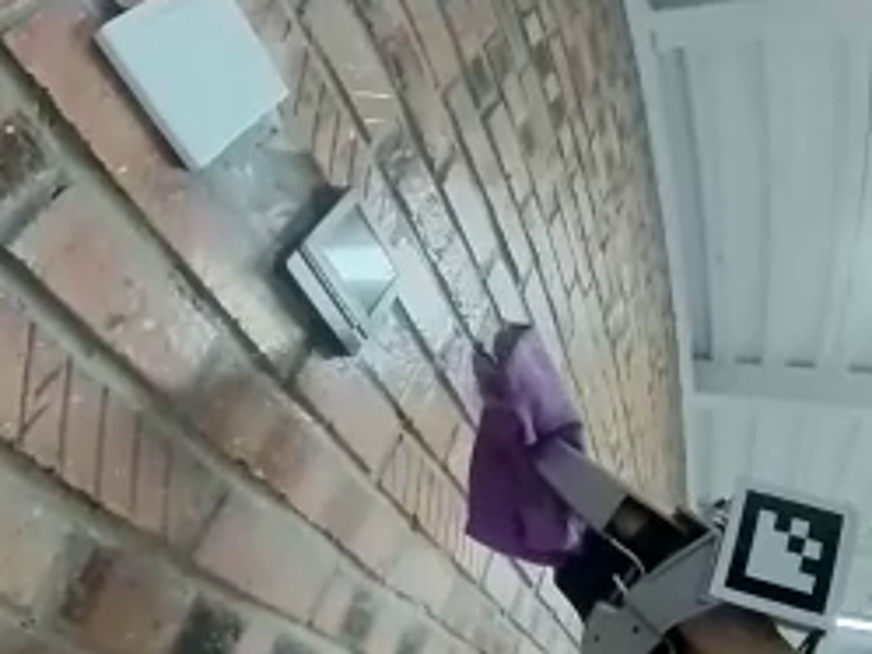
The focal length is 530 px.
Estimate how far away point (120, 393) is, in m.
0.240
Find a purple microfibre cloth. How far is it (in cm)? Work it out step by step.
Position in the image: (513, 519)
Edge pixels: (522, 556), (530, 329)
Apparent size = √((530 - 522)² + (556 - 329)²) = 227 px
Physical size ≈ 14.4 cm
Depth = focal length · physical size / apparent size = 530 · 14.4 / 227 = 33.6 cm
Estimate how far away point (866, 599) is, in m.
3.041
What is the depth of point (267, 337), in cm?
31.7
